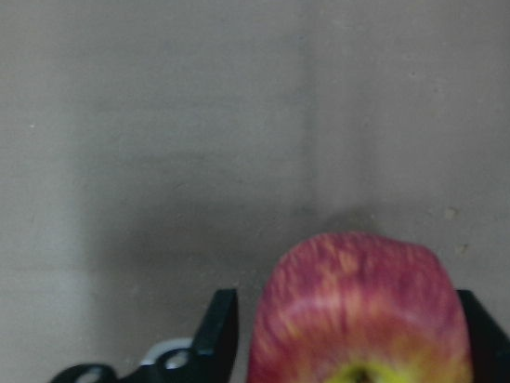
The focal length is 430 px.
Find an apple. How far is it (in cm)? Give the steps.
Pixel: (359, 312)
Edges: (256, 311), (463, 311)
Span in the image = 463 - 256 = 207 px
Real span: about 5.3 cm
Distance = focal length * real span / span in the image = 430 * 5.3 / 207 = 11.0 cm
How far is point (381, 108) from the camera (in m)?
0.152
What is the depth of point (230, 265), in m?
0.162
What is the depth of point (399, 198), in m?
0.155
